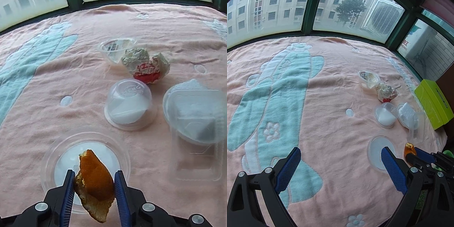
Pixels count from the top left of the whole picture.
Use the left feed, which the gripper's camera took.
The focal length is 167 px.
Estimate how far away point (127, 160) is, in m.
0.177
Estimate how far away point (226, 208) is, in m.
0.120
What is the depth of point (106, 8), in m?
0.433
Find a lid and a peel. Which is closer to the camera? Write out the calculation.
Lid: at (50, 161), depth ≈ 19.5 cm
Peel: at (95, 183), depth ≈ 11.3 cm
Compare the depths: 11.3 < 19.5
Closer to the camera: peel
